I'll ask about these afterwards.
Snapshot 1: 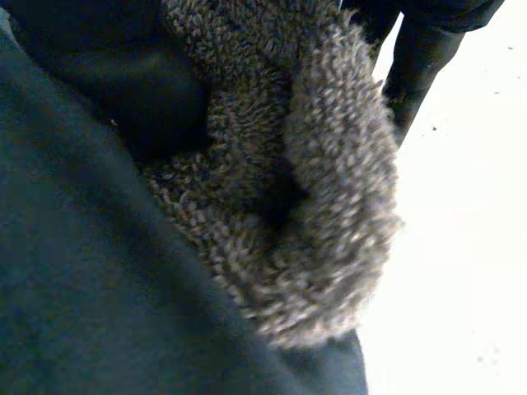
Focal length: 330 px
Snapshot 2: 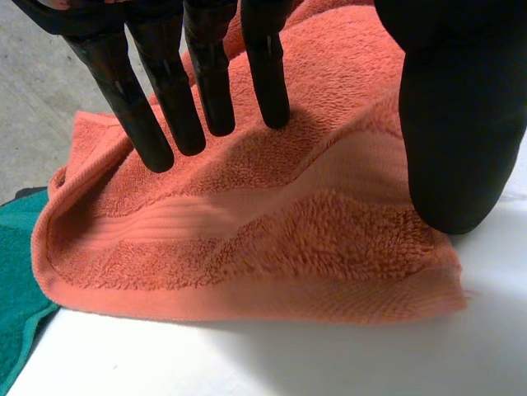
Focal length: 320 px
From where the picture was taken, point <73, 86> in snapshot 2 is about 603 mm away.
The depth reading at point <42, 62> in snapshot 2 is 569 mm.
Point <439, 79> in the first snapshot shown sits 505 mm from the camera.
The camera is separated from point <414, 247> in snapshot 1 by 500 mm.
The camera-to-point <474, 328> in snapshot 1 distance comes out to 489 mm.
